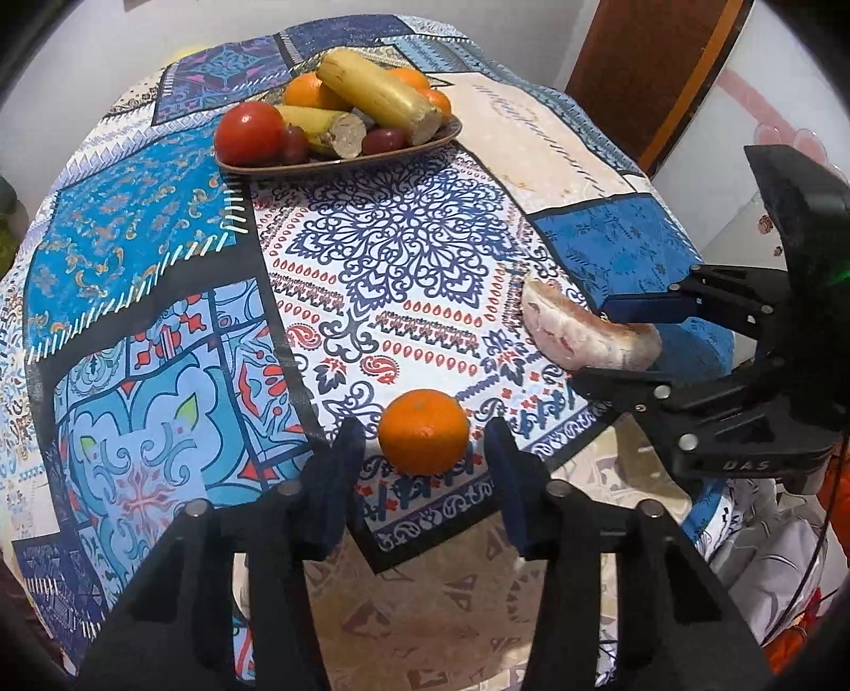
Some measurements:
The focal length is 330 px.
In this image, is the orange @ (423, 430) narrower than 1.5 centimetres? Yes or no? No
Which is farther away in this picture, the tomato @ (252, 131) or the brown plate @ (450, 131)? brown plate
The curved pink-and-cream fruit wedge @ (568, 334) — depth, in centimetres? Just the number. 14.5
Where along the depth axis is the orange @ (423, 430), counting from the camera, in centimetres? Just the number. 11.0
